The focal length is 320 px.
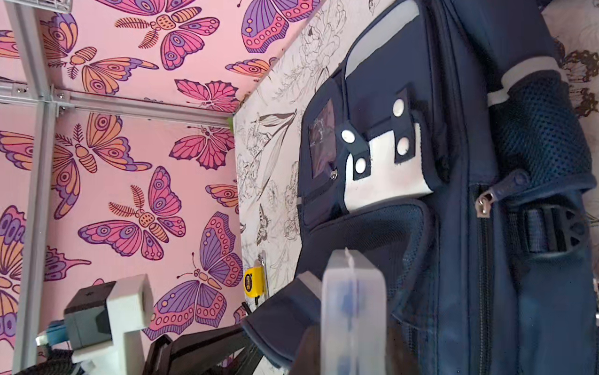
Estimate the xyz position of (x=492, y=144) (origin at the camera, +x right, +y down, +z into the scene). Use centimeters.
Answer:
(13.7, -2.8, 20.5)

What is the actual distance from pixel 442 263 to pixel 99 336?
0.242 m

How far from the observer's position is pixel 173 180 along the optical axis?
2.882 feet

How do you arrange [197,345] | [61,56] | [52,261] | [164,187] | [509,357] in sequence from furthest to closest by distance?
1. [164,187]
2. [52,261]
3. [61,56]
4. [197,345]
5. [509,357]

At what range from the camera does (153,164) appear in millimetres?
865

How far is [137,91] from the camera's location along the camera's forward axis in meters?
0.825

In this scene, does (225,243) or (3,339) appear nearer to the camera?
(3,339)

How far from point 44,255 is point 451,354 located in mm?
786

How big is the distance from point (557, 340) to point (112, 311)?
0.929ft

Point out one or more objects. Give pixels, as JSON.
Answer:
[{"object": "clear plastic box", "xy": [352, 329]}]

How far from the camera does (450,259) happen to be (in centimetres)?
19.8

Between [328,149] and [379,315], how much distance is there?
1.036ft

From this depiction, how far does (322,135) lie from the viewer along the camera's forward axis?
0.404 m

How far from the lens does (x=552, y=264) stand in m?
0.178

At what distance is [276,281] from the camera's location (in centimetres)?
67.4

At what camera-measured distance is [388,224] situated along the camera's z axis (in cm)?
24.8

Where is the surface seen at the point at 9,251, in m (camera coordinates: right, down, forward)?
(-0.541, 0.109, 0.716)

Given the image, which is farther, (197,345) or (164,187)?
(164,187)
